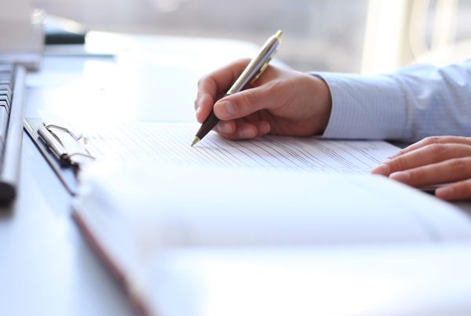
Judging from the image, the lined paper near <234, 152> is about 10.3 inches long.
From the image, the width of the shirt cuff near <365, 107> is estimated at 2.5 inches.
For the shirt cuff near <365, 107> versus the clipboard near <59, 150>, closer to the camera is the clipboard.
